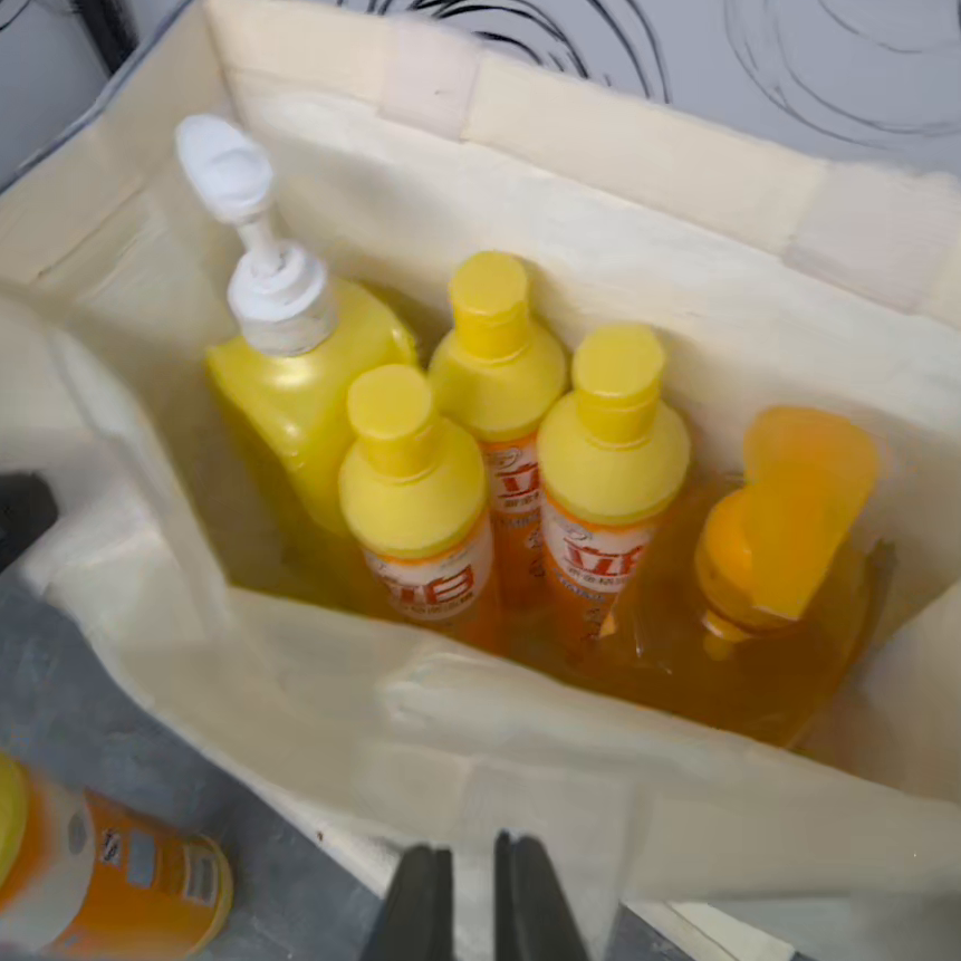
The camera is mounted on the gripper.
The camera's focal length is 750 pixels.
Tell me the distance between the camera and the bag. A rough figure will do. about 259 mm
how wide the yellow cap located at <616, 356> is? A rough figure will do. about 26 mm
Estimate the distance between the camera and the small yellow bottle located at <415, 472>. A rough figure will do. about 245 mm
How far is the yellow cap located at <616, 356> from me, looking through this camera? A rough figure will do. about 235 mm
